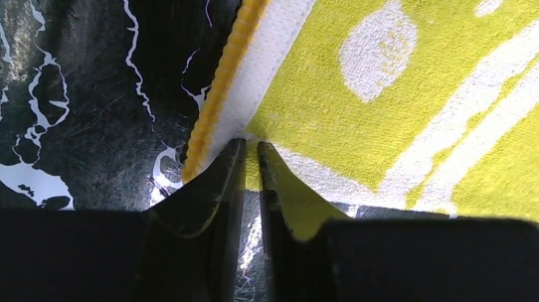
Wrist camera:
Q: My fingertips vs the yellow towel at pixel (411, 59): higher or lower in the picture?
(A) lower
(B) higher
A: (A)
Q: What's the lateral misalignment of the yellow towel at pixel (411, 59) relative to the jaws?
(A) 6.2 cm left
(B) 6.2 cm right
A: (B)
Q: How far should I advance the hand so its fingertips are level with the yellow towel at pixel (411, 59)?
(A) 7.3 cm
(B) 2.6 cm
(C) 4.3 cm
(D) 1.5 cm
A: (B)
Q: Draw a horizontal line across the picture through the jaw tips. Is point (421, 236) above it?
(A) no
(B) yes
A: (A)
